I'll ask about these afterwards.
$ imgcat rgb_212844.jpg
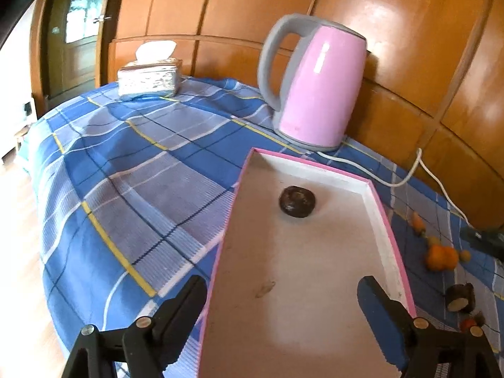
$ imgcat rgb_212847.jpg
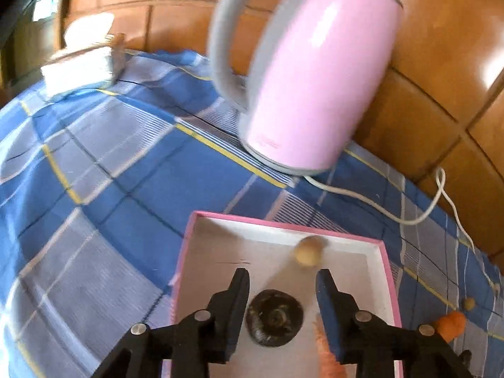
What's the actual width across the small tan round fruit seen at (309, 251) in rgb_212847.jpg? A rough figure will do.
3 centimetres
